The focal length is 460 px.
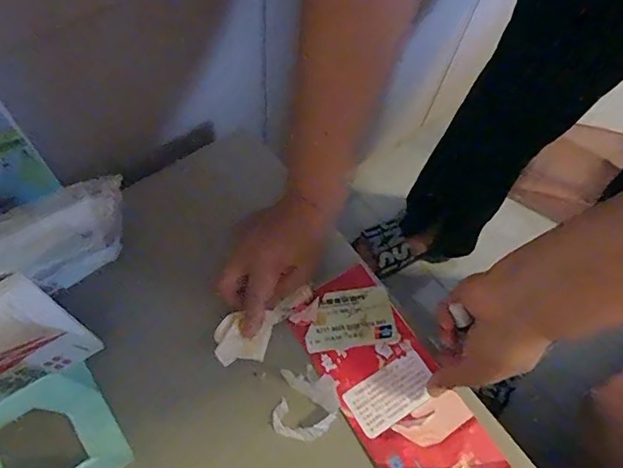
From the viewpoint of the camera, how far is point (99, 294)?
398 mm

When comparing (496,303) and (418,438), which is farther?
(418,438)

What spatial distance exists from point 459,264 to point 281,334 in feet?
2.29

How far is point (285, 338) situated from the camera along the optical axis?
0.42 m

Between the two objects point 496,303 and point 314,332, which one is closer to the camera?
point 496,303

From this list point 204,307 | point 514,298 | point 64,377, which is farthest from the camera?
point 204,307

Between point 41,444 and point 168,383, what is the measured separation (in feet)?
0.35

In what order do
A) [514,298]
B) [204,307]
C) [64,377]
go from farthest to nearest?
[204,307], [64,377], [514,298]

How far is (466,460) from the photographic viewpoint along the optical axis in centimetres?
39.5

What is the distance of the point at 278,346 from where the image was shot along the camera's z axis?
419 mm

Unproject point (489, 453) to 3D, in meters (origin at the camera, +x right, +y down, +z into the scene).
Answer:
(0.146, 0.182, 0.399)

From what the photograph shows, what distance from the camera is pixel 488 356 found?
348 millimetres

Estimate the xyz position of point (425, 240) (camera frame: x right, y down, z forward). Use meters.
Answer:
(0.221, 0.014, 0.926)

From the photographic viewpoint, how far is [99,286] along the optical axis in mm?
400

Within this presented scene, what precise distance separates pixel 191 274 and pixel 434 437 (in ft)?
0.84

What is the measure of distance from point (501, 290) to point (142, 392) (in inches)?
12.08

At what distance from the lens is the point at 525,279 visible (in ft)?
1.10

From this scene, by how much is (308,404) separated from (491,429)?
156 mm

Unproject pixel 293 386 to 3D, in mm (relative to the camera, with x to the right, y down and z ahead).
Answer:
(-17, 133, 405)

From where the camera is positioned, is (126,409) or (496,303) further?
(126,409)

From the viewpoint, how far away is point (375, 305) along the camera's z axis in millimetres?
445

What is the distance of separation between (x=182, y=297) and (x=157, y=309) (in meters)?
0.03

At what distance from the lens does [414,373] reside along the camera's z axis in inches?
16.65
